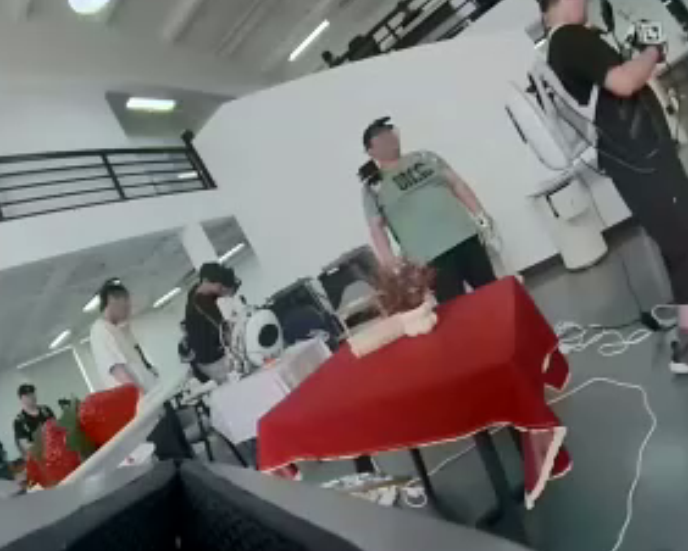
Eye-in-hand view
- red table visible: Yes.
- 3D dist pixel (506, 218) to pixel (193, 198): 3.4 meters.
